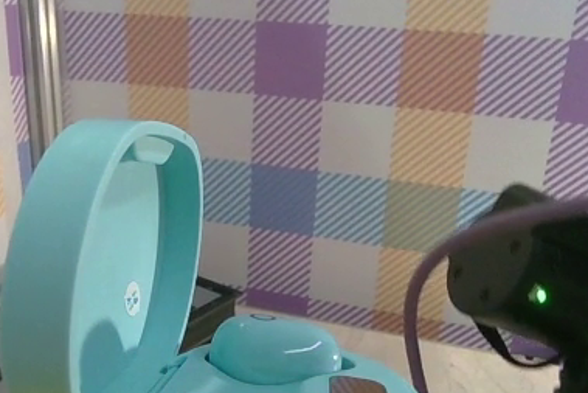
In the camera image, which one lacks the other on its right side: the lid or the light blue earbud seen at (259, 348)? Format: JSON
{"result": "the light blue earbud"}
Of the light blue earbud seen at (259, 348) or the lid, which would a right-moving sweep hit last? Format: JSON
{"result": "the light blue earbud"}
Suppose a haze effect is added that grows stronger toward the bottom of the picture; which of the lid or the light blue earbud seen at (259, 348) looks hazier? Format: JSON
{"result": "the light blue earbud"}
